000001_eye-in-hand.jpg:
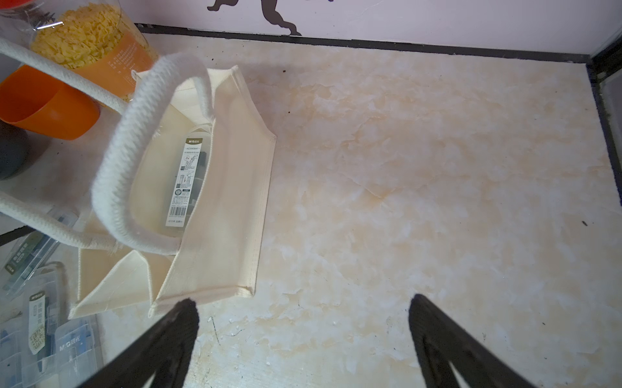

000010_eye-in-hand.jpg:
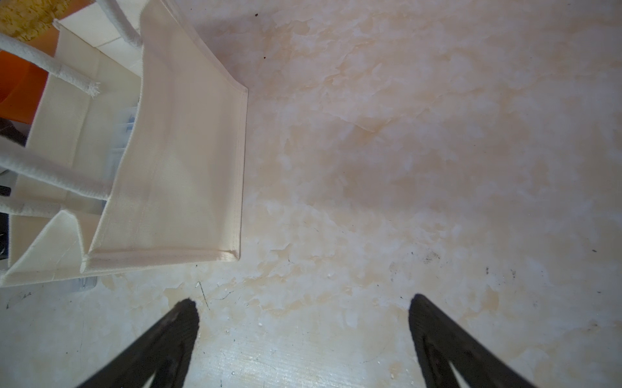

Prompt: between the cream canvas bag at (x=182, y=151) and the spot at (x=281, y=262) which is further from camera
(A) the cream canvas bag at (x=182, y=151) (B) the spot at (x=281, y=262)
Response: B

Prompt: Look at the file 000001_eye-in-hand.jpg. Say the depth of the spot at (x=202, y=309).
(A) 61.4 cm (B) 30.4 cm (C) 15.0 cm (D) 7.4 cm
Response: B

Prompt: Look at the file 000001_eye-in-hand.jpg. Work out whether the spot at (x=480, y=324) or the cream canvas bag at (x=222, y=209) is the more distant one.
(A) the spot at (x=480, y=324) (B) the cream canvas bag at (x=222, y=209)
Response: A

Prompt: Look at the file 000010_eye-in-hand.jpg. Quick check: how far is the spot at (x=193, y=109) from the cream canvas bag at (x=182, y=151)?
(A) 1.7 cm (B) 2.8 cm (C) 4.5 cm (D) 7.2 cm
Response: C

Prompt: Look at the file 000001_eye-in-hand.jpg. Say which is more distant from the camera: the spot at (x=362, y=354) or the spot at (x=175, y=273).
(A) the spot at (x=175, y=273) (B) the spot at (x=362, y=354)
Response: B

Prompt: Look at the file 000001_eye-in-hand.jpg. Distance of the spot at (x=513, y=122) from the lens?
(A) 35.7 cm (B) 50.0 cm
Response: A

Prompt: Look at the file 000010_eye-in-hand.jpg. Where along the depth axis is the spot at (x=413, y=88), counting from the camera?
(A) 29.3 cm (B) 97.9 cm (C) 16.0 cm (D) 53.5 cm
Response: A

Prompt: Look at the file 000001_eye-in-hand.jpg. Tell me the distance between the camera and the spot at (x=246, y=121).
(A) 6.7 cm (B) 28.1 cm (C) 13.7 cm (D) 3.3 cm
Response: B

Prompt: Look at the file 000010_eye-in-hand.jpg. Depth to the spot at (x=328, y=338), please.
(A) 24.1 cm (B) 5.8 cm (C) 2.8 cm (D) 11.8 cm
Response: A

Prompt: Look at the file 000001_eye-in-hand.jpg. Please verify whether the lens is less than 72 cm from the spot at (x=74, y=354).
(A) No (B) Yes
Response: B

